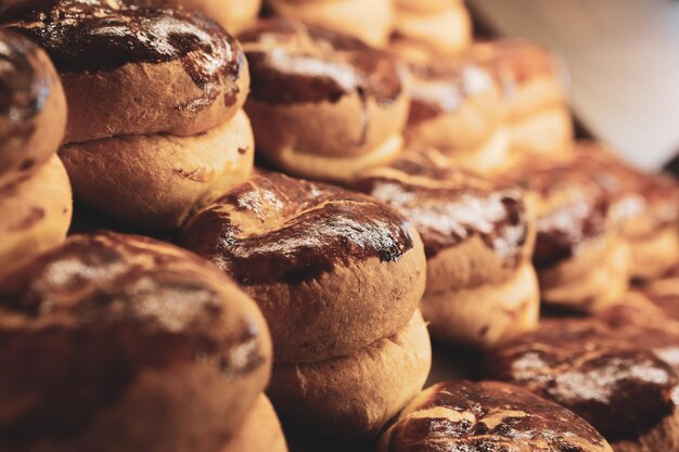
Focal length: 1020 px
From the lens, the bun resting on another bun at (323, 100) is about 51 centimetres away.
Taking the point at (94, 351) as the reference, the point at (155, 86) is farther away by 9 centimetres.
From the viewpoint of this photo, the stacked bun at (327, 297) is 40 centimetres away.
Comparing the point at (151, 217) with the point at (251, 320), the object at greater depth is the point at (151, 217).
